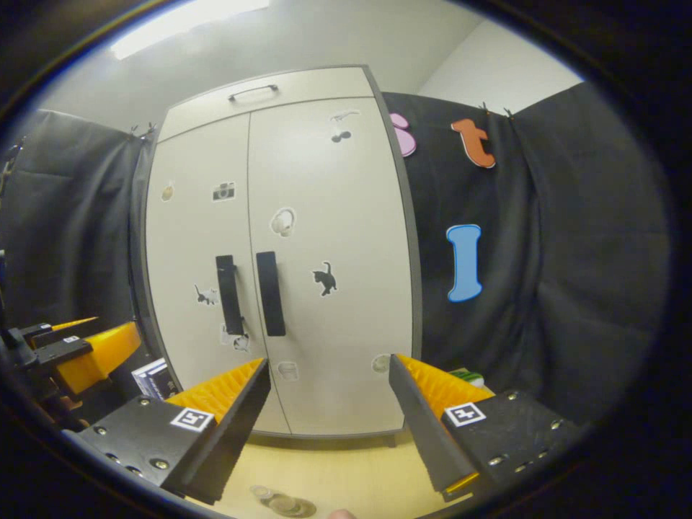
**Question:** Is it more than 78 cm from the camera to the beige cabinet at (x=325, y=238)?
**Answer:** no

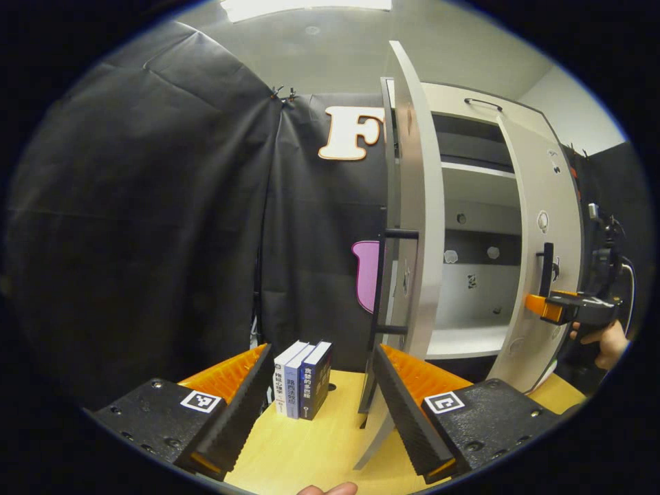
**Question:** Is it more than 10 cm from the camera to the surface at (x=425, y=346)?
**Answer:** yes

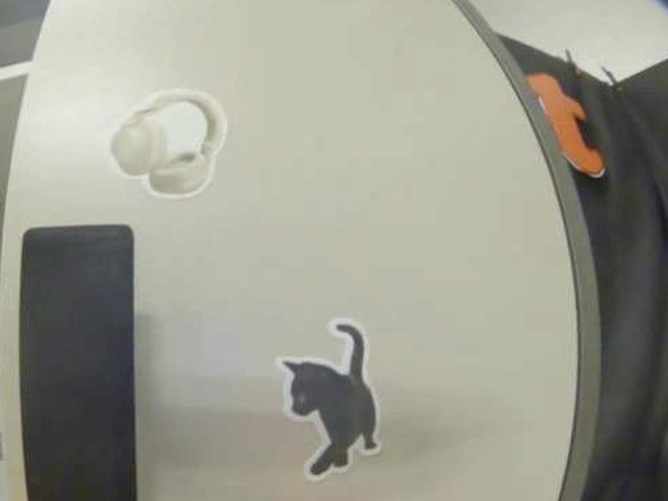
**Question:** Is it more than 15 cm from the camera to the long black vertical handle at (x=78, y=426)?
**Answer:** no

